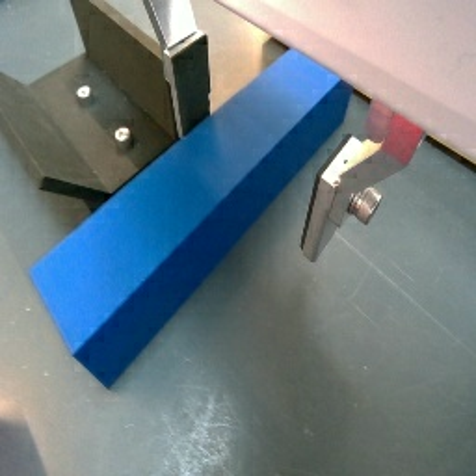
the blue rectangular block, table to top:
0.04 m
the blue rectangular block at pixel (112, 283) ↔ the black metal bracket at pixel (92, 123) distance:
0.13 m
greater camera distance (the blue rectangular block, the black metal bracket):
the black metal bracket
